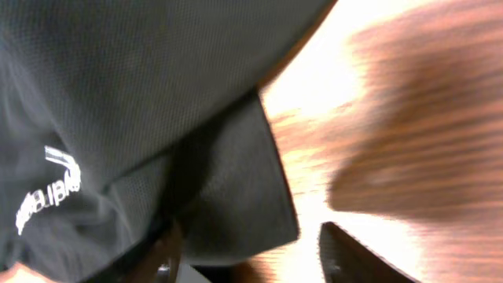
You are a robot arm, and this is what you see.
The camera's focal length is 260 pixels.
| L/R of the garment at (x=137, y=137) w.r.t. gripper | Left |
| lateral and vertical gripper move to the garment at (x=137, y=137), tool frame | Left: 4 centimeters, then up: 3 centimeters |
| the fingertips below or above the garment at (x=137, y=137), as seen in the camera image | Below |
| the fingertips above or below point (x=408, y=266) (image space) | Above |
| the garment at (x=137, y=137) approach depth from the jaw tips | 2 centimeters |
